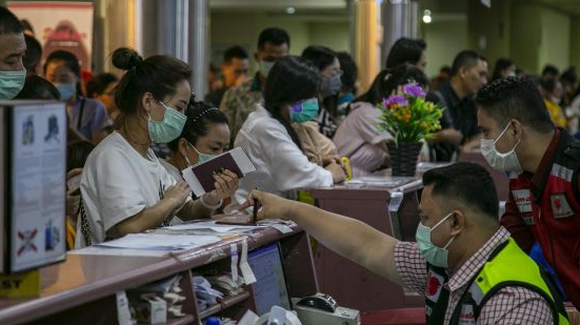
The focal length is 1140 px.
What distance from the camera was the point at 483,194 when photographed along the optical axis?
3716 mm

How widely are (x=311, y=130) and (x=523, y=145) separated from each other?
1.85 metres

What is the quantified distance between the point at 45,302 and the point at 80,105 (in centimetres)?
564

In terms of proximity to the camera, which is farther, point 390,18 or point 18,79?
point 390,18

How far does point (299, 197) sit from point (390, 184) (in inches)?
25.0

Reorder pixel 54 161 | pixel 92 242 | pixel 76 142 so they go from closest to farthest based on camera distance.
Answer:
pixel 54 161 → pixel 92 242 → pixel 76 142

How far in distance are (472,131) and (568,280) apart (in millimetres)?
4737

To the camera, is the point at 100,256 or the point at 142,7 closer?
the point at 100,256

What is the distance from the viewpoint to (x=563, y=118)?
14221mm

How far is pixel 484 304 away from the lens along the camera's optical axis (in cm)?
347

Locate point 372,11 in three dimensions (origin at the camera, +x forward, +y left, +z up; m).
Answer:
(14.73, -1.06, 1.96)

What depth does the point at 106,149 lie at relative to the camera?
13.5 feet

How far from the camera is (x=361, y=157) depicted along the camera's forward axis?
23.8 feet

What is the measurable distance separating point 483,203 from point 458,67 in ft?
16.6

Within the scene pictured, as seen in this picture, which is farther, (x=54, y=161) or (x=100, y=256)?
(x=100, y=256)

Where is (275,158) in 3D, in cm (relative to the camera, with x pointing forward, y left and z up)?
(538, 7, 2)

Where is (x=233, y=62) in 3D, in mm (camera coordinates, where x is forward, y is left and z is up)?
(10850, 540, 949)

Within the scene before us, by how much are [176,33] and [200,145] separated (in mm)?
2823

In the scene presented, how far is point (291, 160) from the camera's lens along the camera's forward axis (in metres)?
5.37

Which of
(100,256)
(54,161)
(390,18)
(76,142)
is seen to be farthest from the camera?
(390,18)

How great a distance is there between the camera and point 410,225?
252 inches

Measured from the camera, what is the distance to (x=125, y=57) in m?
4.41

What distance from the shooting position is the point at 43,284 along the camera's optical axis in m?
2.82
